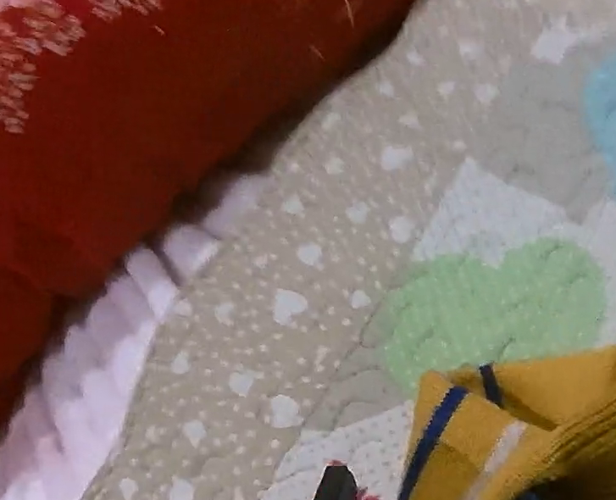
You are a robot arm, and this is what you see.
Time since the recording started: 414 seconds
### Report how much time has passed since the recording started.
414 seconds

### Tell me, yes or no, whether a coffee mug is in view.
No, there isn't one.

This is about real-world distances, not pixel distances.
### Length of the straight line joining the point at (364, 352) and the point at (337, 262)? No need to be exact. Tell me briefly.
The distance is about 5 cm.

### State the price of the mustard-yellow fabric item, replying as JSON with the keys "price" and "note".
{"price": null, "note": "The price can't be told from the photo."}

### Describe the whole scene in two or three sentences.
A beige quilt with white hearts and dots, plus larger green and blue patches, covers most of the view. A red fabric item with a pale pattern lies at the upper left, next to some ruffled pale pink or white fabric. At the lower right is a mustard-yellow knitted item with navy and pale stripes, and a dark object tip pokes in at the bottom edge.

